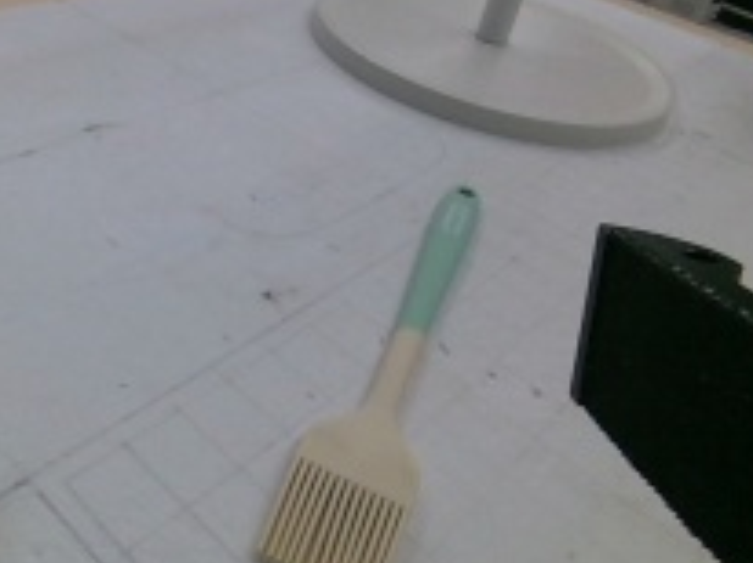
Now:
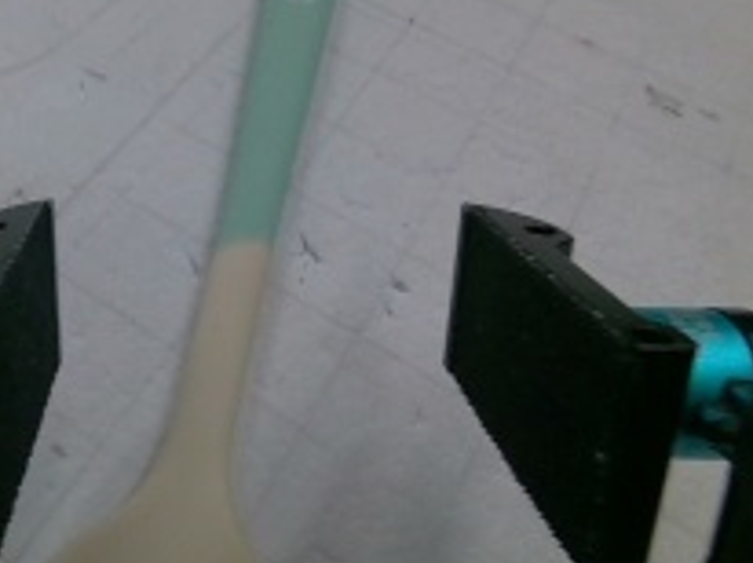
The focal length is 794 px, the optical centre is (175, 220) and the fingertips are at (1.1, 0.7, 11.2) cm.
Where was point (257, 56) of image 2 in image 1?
[424, 255]
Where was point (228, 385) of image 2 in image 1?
[397, 390]
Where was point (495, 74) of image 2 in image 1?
[562, 293]
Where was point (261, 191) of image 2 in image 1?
[421, 310]
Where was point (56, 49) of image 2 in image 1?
[314, 231]
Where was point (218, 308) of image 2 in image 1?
[395, 356]
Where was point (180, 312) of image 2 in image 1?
[374, 356]
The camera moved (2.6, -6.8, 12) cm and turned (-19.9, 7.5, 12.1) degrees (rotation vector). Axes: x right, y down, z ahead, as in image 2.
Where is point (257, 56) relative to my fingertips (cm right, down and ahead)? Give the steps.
In image 1: (424, 255)
Lens distortion: small
With the camera's turn undone = (424, 255) rotated by (19.9, -7.5, -12.1) degrees = (296, -68)
Shift in y = -68 - 56 = -124 px
Pixels from centre = -68 - 220 = -288 px
Depth = (focal length * move down - pixels from centre * move ahead) / shift = (794 * (-6.8) - (-288) * 12) / (-124) = (-5399.2 - (-3456)) / (-124) = -1943.2 / (-124) = 15.7 cm
Right of the camera = (x - centre x) * depth / focal length = (257 - 175) * 15.7 / 794 = 1.6 cm
Down from the camera = (y - centre y) * depth / focal length = (56 - 220) * 15.7 / 794 = -3.2 cm
From the fingertips = (right, down, depth) - fingertips = (1.6, -3.2, 15.7) - (1.1, 0.7, 11.2) = (0.5, -3.9, 4.5) cm
Between the fingers? no
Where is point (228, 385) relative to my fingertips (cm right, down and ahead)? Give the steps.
In image 1: (397, 390)
Lens distortion: small
With the camera's turn undone = (397, 390) rotated by (19.9, -7.5, -12.1) degrees = (288, 74)
Shift in y = 74 - 385 = -311 px
Pixels from centre = 74 - 220 = -146 px
Depth = (focal length * move down - pixels from centre * move ahead) / shift = (794 * (-6.8) - (-146) * 12) / (-311) = (-5399.2 - (-1752)) / (-311) = -3647.2 / (-311) = 11.7 cm
Right of the camera = (x - centre x) * depth / focal length = (228 - 175) * 11.7 / 794 = 0.8 cm
Down from the camera = (y - centre y) * depth / focal length = (385 - 220) * 11.7 / 794 = 2.4 cm
From the fingertips = (right, down, depth) - fingertips = (0.8, 2.4, 11.7) - (1.1, 0.7, 11.2) = (-0.3, 1.7, 0.5) cm
Between the fingers? no
